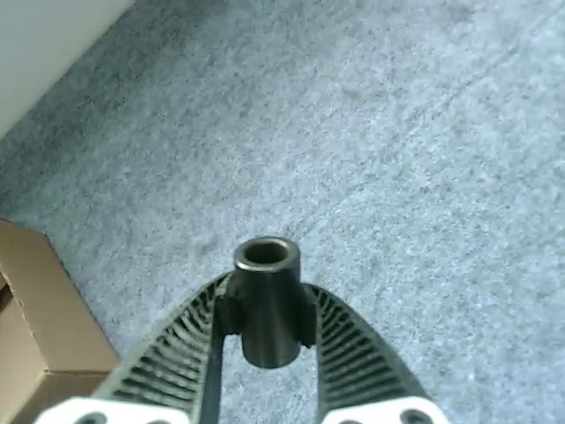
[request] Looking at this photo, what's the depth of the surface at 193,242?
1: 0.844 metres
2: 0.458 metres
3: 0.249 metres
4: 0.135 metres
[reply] 3
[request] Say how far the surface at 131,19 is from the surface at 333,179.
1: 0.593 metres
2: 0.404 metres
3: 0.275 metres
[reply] 3
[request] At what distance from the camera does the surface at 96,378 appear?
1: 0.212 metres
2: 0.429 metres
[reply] 1
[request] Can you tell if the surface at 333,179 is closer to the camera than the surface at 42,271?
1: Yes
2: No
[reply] 1
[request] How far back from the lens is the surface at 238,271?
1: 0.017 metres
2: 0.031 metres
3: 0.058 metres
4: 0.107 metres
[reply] 4
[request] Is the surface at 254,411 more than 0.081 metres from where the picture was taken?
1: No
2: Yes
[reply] 2
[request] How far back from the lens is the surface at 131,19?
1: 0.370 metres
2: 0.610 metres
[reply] 1
